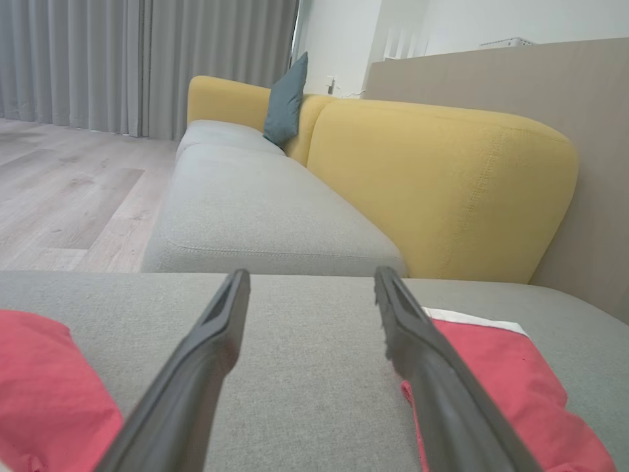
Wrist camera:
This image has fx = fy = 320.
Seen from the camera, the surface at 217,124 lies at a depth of 2.183 m.
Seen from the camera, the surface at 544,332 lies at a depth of 0.440 m.
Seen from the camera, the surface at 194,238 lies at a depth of 0.593 m.
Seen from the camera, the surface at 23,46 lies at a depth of 2.701 m.
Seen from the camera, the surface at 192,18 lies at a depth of 3.020 m.
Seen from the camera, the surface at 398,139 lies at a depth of 0.906 m.
